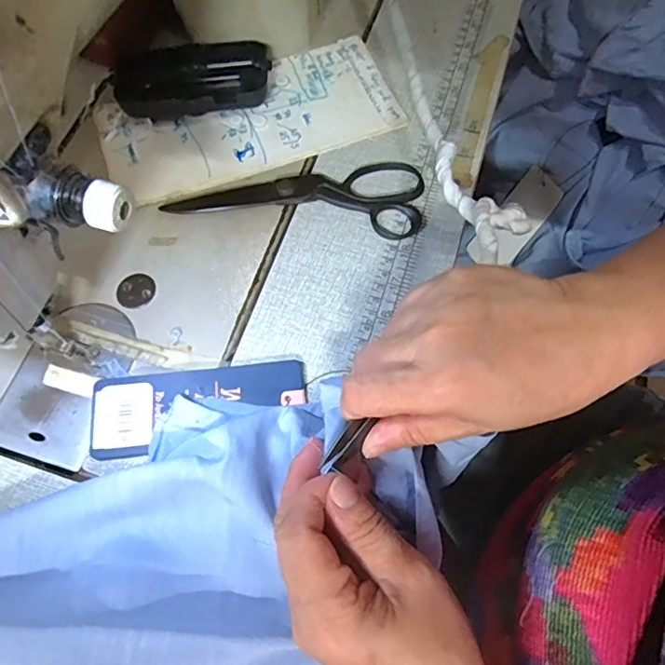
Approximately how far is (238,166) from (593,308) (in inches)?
10.06

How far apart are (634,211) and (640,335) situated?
12.85 inches

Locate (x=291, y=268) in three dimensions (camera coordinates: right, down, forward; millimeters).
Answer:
(-26, -41, 339)

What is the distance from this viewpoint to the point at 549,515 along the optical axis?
1.061 feet

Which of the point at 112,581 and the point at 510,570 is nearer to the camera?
the point at 112,581

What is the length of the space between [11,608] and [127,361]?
0.134m

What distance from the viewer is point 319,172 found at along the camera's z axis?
1.204 ft

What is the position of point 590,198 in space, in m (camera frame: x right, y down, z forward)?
(0.243, -0.126, 0.496)

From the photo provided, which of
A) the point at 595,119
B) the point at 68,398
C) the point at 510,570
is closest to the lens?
the point at 68,398

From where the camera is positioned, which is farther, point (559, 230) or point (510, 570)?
point (559, 230)

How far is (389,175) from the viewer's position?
0.367 meters

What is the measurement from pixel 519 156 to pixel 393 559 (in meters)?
0.441

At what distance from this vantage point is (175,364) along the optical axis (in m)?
0.314

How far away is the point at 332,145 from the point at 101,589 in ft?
1.003

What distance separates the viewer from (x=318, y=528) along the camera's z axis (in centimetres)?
21.3

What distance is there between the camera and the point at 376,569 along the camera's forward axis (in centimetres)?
21.8

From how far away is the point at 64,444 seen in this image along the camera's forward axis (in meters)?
0.297

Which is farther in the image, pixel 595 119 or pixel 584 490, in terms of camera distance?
pixel 595 119

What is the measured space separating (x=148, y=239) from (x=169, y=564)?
20.3 centimetres

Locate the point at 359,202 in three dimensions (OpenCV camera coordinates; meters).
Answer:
(0.018, -0.088, 0.355)

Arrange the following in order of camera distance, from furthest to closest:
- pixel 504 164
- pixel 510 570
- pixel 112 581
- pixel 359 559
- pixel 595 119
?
pixel 504 164
pixel 595 119
pixel 510 570
pixel 112 581
pixel 359 559

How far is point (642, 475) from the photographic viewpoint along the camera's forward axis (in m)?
0.297

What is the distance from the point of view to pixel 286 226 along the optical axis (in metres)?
0.356
